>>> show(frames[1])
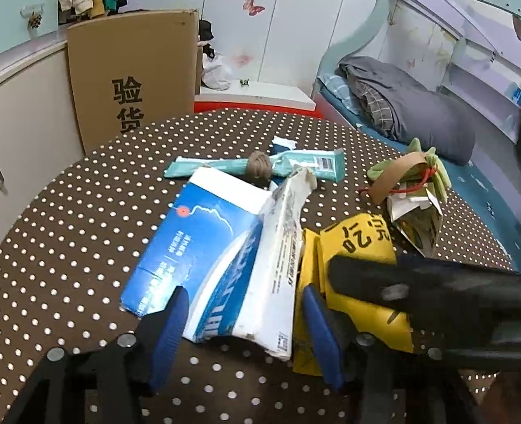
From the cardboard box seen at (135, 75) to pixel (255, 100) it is 70.2 cm.
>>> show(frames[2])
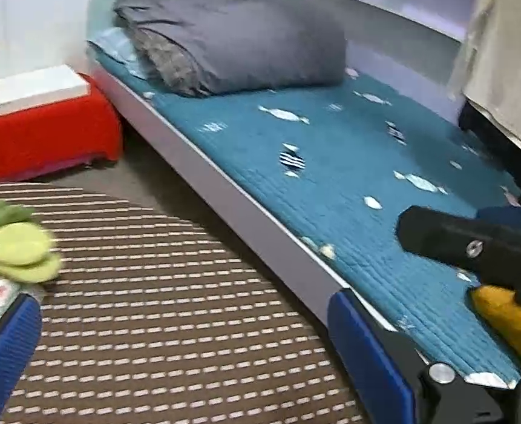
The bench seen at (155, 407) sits 20.4 cm from the camera.
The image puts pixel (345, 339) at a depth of 10.6 cm.
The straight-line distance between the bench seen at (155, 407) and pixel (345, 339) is 15.7 cm.
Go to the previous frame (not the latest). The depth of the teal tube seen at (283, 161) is 20.1 cm.
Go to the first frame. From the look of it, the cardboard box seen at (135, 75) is 67.5 cm from the camera.
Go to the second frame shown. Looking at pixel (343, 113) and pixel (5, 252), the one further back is pixel (343, 113).
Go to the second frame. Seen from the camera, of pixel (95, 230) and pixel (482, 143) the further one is pixel (482, 143).
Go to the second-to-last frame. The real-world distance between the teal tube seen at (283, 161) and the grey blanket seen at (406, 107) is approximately 119.6 cm.
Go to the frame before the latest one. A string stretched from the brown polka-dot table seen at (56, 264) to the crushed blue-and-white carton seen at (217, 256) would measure 10.7 cm.
